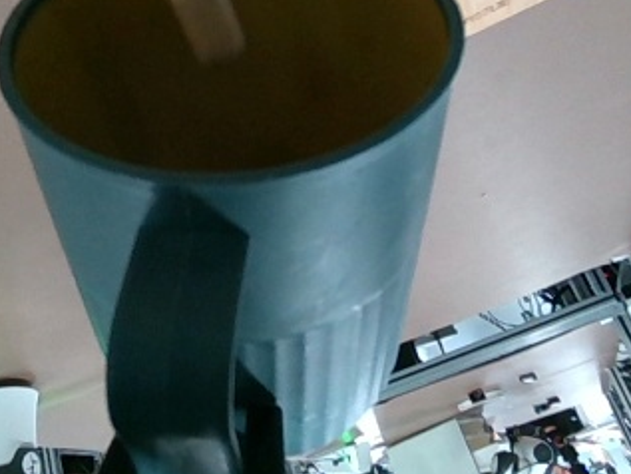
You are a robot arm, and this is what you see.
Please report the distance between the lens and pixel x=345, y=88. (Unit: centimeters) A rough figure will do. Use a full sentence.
The camera is separated from pixel x=345, y=88 by 17 cm.
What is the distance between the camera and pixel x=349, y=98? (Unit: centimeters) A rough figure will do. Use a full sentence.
The range from the camera to pixel x=349, y=98 is 17 cm.
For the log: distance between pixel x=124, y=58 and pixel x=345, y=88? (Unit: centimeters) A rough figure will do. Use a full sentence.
Taking depth into account, pixel x=124, y=58 and pixel x=345, y=88 are 5 cm apart.
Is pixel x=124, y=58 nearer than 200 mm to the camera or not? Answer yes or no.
Yes
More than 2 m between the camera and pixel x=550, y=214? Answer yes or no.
No
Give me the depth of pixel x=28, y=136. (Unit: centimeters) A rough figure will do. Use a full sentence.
In camera coordinates, pixel x=28, y=136 has a depth of 12 cm.
